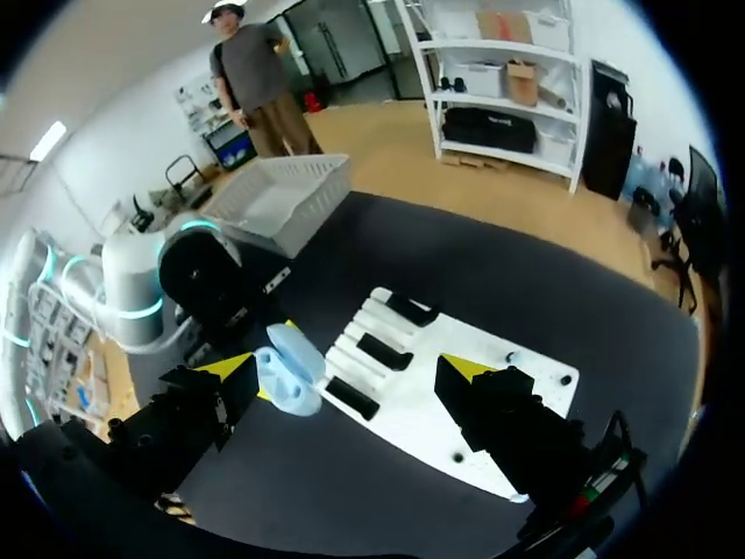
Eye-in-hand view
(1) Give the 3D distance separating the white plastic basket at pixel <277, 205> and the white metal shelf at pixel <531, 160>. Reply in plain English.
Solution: The white metal shelf at pixel <531, 160> lies at a distance from the white plastic basket at pixel <277, 205> of about 172.4 centimetres.
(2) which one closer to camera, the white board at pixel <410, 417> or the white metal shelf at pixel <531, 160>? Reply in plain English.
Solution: Of the two, the white board at pixel <410, 417> and the white metal shelf at pixel <531, 160>, the one nearest the camera is the white board.
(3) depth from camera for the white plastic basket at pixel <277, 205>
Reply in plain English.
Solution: The white plastic basket at pixel <277, 205> lies at roughly 56.7 centimetres from the camera.
